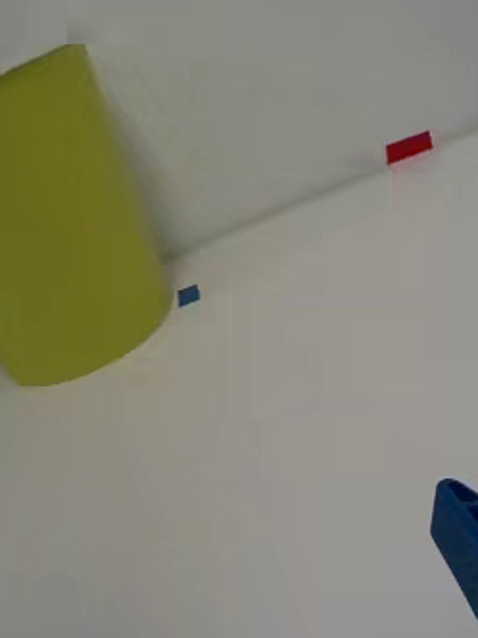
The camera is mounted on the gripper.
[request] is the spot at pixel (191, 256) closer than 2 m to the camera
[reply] yes
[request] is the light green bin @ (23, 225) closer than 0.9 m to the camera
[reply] yes
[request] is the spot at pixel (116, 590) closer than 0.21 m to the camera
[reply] no
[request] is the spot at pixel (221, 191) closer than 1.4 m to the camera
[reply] yes
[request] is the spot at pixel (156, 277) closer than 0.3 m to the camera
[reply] no
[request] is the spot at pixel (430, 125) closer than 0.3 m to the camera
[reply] no
